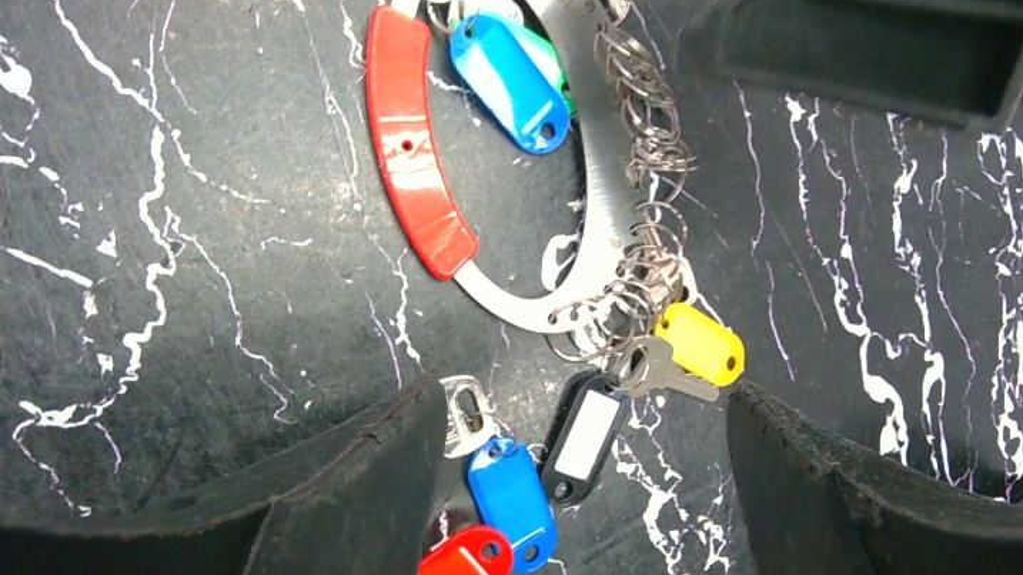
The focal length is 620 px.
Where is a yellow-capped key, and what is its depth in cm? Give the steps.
Position in the image: (708, 348)
Opposite edges: (685, 370), (715, 323)
Span in pixels = sqrt((715 - 685)^2 + (370 - 323)^2) = 56 px
True span: about 2.2 cm
Depth = focal length * true span / span in pixels = 620 * 2.2 / 56 = 24.4 cm
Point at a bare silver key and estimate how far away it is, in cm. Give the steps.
Position in the image: (472, 427)
Opposite edges: (468, 375), (471, 451)
Span in pixels = sqrt((471 - 468)^2 + (451 - 375)^2) = 76 px
True span: about 2.4 cm
Depth = focal length * true span / span in pixels = 620 * 2.4 / 76 = 19.6 cm
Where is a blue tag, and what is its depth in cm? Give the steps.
Position in the image: (501, 471)
Opposite edges: (488, 441), (537, 568)
Span in pixels = sqrt((537 - 488)^2 + (568 - 441)^2) = 136 px
True span: about 4.7 cm
Depth = focal length * true span / span in pixels = 620 * 4.7 / 136 = 21.4 cm
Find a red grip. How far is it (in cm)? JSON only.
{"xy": [443, 238], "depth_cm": 18.9}
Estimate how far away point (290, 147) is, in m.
0.17
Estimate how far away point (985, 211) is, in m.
0.34
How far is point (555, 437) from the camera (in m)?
0.21
